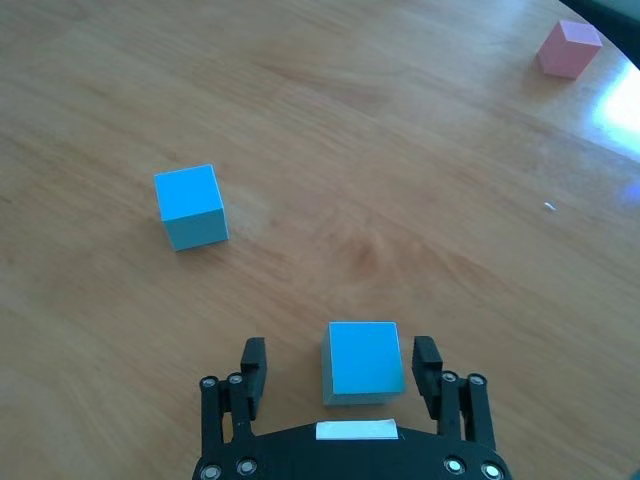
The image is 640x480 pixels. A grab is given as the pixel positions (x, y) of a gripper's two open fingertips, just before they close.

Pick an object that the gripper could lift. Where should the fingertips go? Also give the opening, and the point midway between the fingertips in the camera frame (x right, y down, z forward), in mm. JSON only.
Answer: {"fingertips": [[145, 227], [241, 207]], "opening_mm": 52, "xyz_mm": [-66, -15, 215]}

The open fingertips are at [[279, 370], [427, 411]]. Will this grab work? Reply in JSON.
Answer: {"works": true}

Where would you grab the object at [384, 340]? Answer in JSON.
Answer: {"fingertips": [[299, 369], [410, 368]]}

